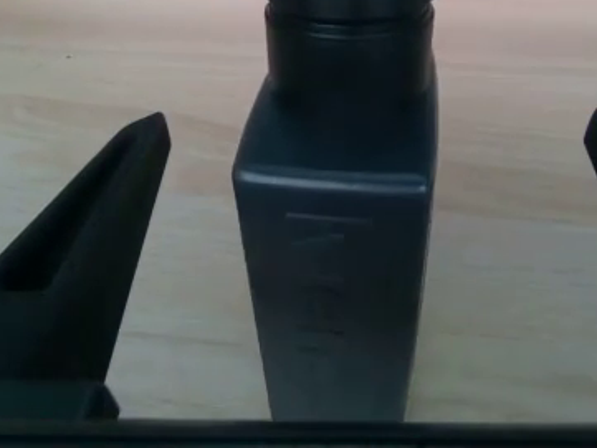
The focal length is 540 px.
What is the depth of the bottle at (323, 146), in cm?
8.9
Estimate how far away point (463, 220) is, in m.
0.226
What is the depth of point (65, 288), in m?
0.074
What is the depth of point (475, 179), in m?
0.247
